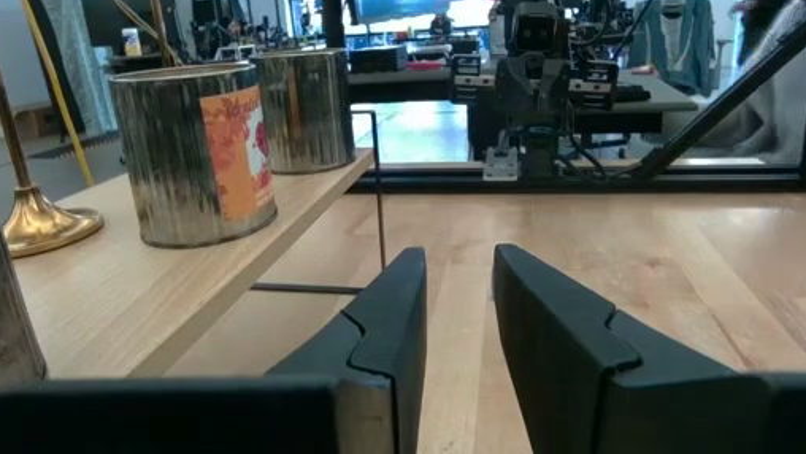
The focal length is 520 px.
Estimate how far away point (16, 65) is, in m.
5.187
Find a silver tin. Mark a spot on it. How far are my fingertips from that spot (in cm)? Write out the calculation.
Where the fingertips would meet: at (455, 263), depth ≈ 11.0 cm
Silver tin: at (189, 107), depth ≈ 24.9 cm
Forward = object depth − fingertip depth = 24.9 − 11.0 = 13.9 cm
Right of the fingertips ≈ -11.6 cm
Down from the fingertips ≈ -5.2 cm
Straight-line distance = √(forward² + right² + down²) = √(13.9² + (-11.6)² + (-5.2)²) = 18.8 cm
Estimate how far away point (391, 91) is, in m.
1.133
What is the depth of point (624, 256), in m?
0.548
